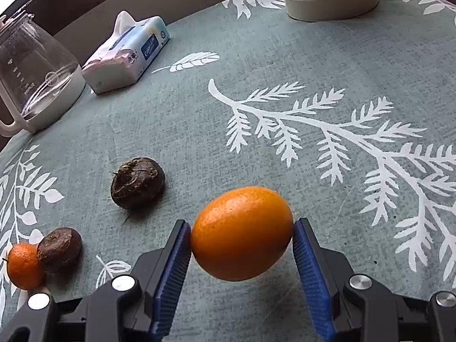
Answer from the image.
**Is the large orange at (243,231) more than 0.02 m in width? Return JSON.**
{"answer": true}

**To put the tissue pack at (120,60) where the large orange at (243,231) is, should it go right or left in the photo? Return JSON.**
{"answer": "right"}

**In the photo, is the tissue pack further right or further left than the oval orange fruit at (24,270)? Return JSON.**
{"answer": "right"}

